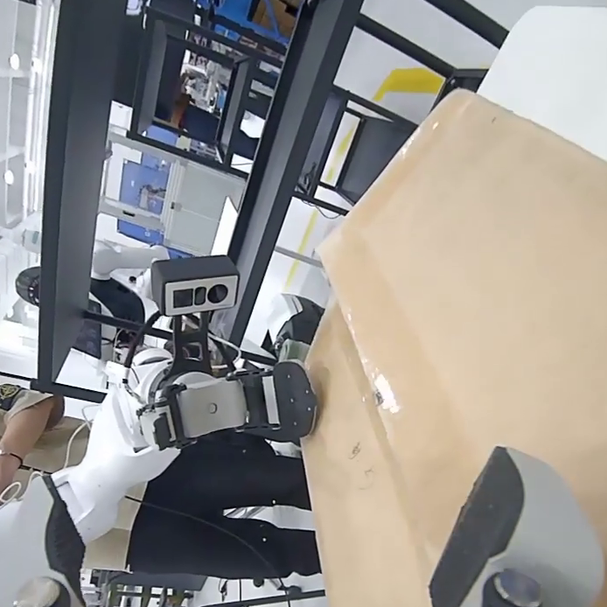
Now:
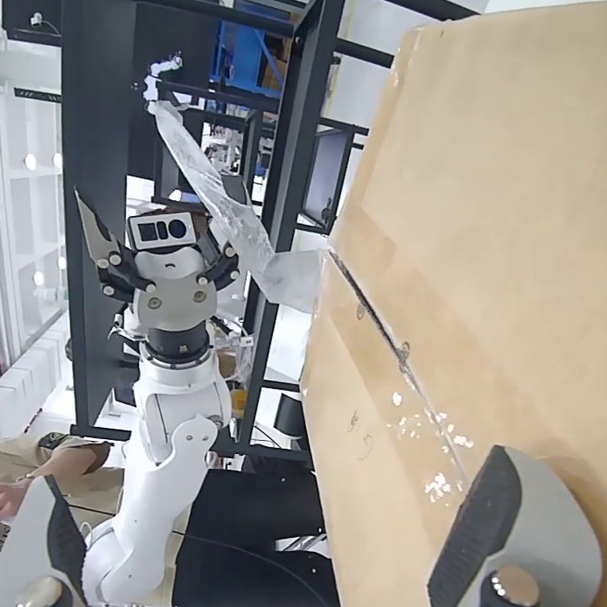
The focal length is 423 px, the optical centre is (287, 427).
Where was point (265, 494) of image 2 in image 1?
[223, 464]
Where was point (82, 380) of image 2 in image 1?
[48, 335]
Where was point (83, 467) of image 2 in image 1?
[40, 428]
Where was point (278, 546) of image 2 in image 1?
[230, 513]
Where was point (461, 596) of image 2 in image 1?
on the gripper
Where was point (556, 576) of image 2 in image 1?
moved
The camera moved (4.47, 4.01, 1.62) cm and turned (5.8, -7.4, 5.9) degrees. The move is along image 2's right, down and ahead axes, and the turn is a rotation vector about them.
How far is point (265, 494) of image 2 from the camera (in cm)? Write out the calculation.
Same point in image 1: (223, 464)
Lens distortion: small
Corrected for the turn = (223, 464) rotated by (-5.8, 7.4, -5.9) degrees = (284, 511)
Disparity in x = 284 − 265 = 19 px
Pixels from centre = 284 − 287 = -3 px
Depth = (focal length × move right − pixels from centre × move ahead) / disparity = (423 × 4.47 − (-3) × 1.62) / 19 = (1890.81 − (-4.86)) / 19 = 1895.67 / 19 = 99.8 cm
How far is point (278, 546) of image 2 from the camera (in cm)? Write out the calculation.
Same point in image 1: (230, 513)
Lens distortion: small
Corrected for the turn = (230, 513) rotated by (-5.8, 7.4, -5.9) degrees = (296, 561)
Disparity in x = 296 − 278 = 18 px
Pixels from centre = 296 − 287 = 9 px
Depth = (focal length × move right − pixels from centre × move ahead) / disparity = (423 × 4.47 − 9 × 1.62) / 18 = (1890.81 − 14.58) / 18 = 1876.23 / 18 = 104.2 cm
